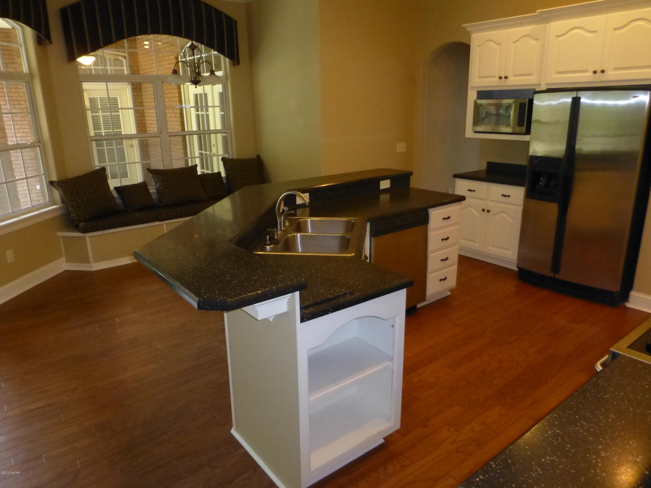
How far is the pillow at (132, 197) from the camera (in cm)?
530.9
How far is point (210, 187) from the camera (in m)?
5.776
